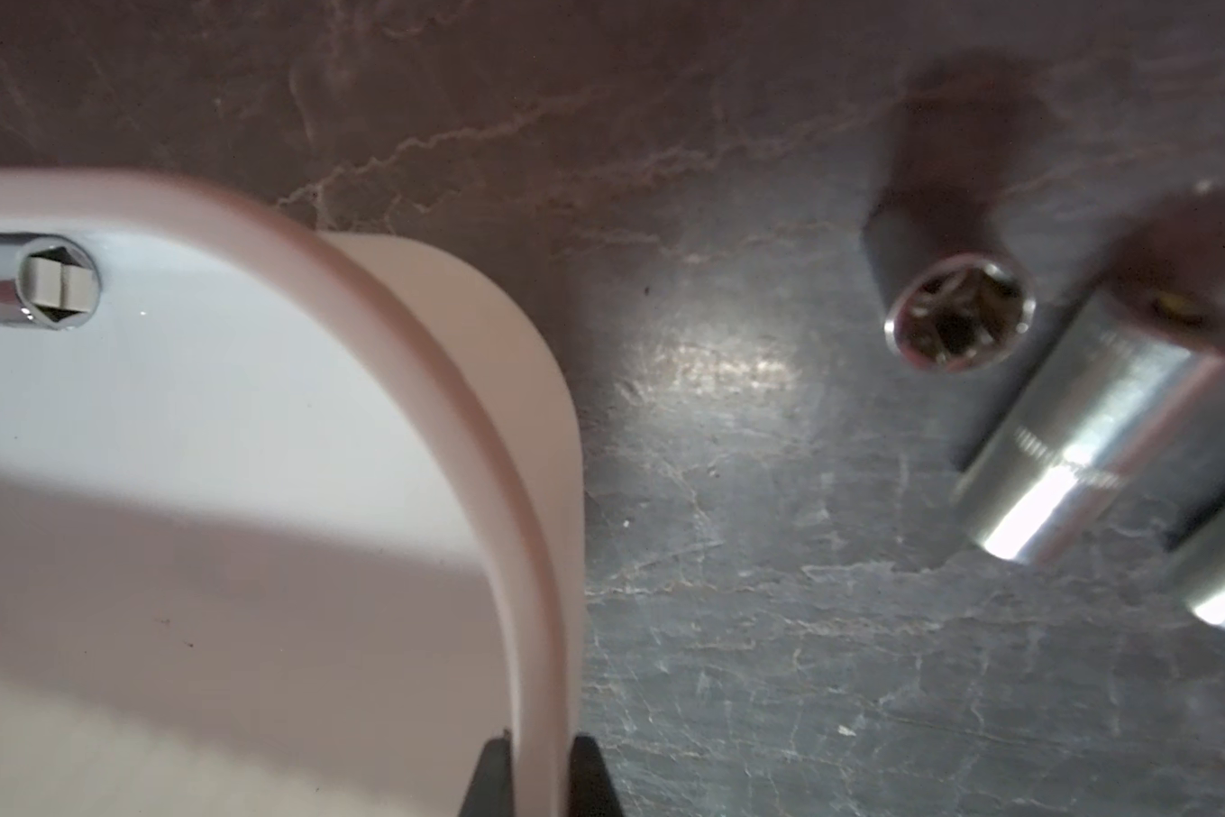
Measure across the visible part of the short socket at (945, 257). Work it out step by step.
Actual span ~ 2.9 cm
Edge pixels: (928, 190), (973, 368)
Apparent span = sqrt((973 - 928)**2 + (368 - 190)**2) = 184 px
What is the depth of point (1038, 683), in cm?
16.0
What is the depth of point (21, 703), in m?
0.182
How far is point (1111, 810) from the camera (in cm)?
18.5
